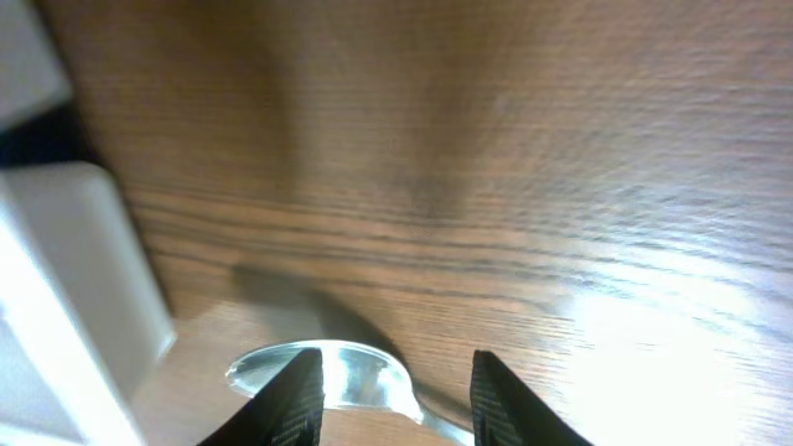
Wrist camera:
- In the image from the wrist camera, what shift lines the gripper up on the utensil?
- 1.0 cm to the left, then 4.6 cm down
